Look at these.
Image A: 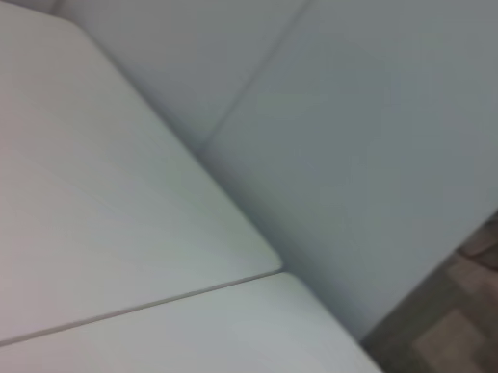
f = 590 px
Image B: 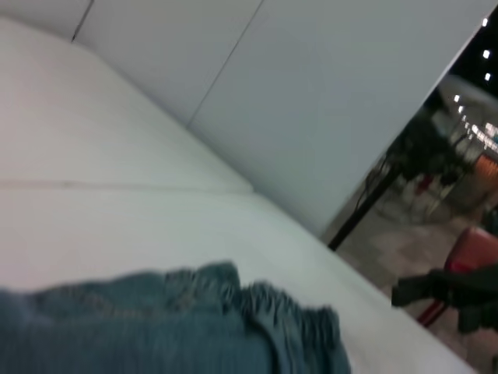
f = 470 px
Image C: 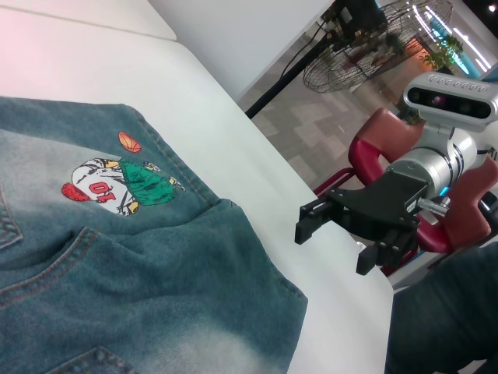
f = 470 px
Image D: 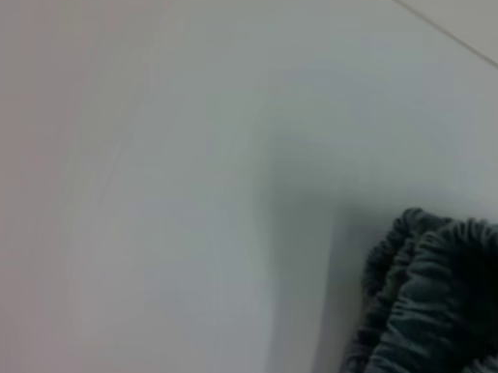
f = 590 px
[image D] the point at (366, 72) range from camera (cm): 28.1
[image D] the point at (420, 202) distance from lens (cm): 26.3
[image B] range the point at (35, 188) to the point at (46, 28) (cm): 77.3
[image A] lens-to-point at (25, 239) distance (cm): 53.5
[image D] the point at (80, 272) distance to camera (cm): 17.5
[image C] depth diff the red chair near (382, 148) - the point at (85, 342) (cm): 122.6
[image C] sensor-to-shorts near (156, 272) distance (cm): 34.1
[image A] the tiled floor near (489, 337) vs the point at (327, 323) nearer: point at (327, 323)
